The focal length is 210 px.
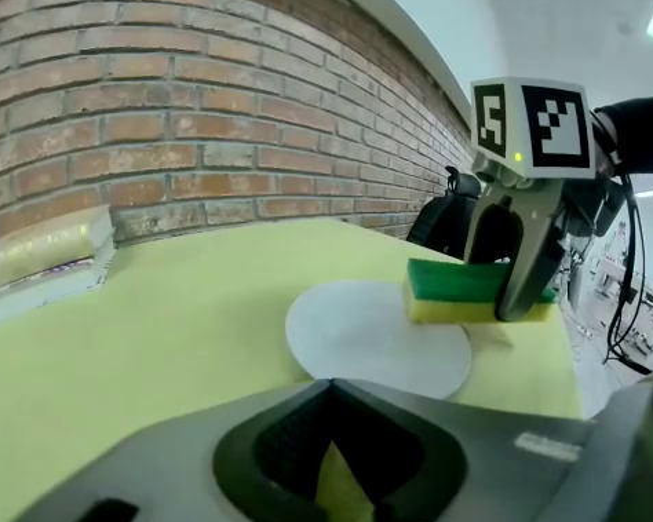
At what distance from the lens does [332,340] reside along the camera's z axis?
0.485 ft

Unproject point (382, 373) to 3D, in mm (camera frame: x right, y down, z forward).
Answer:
(37, 73, 121)

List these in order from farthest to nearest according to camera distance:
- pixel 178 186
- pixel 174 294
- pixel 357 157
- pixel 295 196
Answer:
pixel 357 157 → pixel 295 196 → pixel 178 186 → pixel 174 294

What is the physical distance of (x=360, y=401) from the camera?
8.0 cm

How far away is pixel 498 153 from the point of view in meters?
0.122

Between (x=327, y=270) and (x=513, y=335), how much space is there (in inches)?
9.47

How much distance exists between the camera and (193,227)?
0.388 metres

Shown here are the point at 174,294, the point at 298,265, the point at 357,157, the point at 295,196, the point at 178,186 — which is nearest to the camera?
the point at 174,294

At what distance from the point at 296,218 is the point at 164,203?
32.3cm

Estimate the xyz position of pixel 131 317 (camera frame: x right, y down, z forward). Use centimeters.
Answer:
(-18.3, 4.9, 14.7)

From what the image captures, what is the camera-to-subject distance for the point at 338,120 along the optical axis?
545 millimetres

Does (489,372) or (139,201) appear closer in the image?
(489,372)

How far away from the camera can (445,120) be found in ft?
3.299

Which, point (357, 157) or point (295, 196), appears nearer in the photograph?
point (295, 196)

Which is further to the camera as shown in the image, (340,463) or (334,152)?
(334,152)

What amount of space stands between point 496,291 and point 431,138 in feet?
3.658

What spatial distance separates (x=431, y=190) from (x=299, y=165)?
0.940 m

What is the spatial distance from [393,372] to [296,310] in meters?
0.093

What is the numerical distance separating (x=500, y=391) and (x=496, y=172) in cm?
17.7

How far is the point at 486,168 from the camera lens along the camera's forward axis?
145mm

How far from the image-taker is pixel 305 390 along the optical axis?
9.1 cm

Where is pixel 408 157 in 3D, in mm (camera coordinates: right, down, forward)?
(361, -464, 854)

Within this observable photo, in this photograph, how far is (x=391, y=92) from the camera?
2.128 feet
